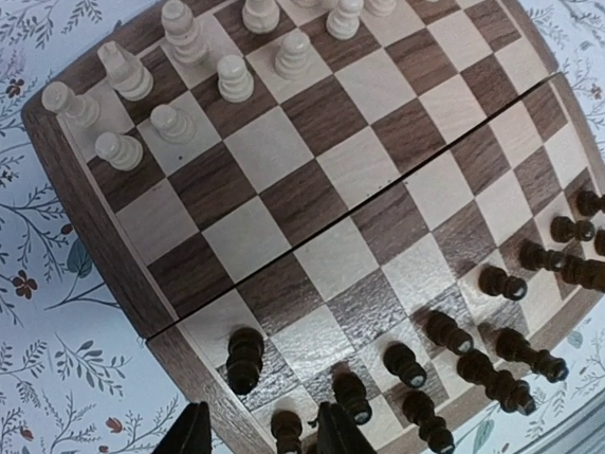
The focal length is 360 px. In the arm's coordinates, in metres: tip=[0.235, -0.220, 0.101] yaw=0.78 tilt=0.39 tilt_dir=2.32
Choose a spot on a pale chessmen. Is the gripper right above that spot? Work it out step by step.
Pale chessmen: at (129, 77)
Where the gripper would land: (263, 354)
Error right in the picture ≈ -0.056 m
Error up in the picture ≈ 0.116 m
Picture right, in the arm's axes = (cos(yaw), sin(yaw)) = (cos(0.78), sin(0.78)) = (0.711, 0.703)
Picture up, in the arm's axes = (-sin(yaw), cos(yaw)) = (-0.703, 0.711)
Move = error right · picture right + error up · picture up = -0.056 · (0.711, 0.703) + 0.116 · (-0.703, 0.711) = (-0.121, 0.043) m
Target = tip + move = (0.235, -0.220) + (-0.121, 0.043) = (0.114, -0.177) m
Distance to move = √((-0.121)² + 0.043²) = 0.128 m
Lined up (within 0.02 m)? 0.128 ≥ 0.02, so no
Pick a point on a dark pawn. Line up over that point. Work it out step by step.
Dark pawn: at (418, 405)
Where the gripper would land: (263, 354)
Error right in the picture ≈ 0.078 m
Error up in the picture ≈ -0.038 m
Picture right, in the arm's axes = (cos(yaw), sin(yaw)) = (cos(0.78), sin(0.78)) = (0.711, 0.703)
Picture up, in the arm's axes = (-sin(yaw), cos(yaw)) = (-0.703, 0.711)
Move = error right · picture right + error up · picture up = 0.078 · (0.711, 0.703) + (-0.038) · (-0.703, 0.711) = (0.082, 0.028) m
Target = tip + move = (0.235, -0.220) + (0.082, 0.028) = (0.317, -0.192) m
Distance to move = √(0.082² + 0.028²) = 0.087 m
Lined up to begin with (within 0.02 m)? 0.087 ≥ 0.02, so no
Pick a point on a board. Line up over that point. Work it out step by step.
Board: at (335, 206)
Where the gripper would land: (263, 354)
Error right in the picture ≈ 0.033 m
Error up in the picture ≈ 0.062 m
Picture right, in the arm's axes = (cos(yaw), sin(yaw)) = (cos(0.78), sin(0.78)) = (0.711, 0.703)
Picture up, in the arm's axes = (-sin(yaw), cos(yaw)) = (-0.703, 0.711)
Move = error right · picture right + error up · picture up = 0.033 · (0.711, 0.703) + 0.062 · (-0.703, 0.711) = (-0.020, 0.067) m
Target = tip + move = (0.235, -0.220) + (-0.020, 0.067) = (0.215, -0.153) m
Distance to move = √((-0.020)² + 0.067²) = 0.070 m
Lined up to begin with (within 0.02 m)? 0.070 ≥ 0.02, so no
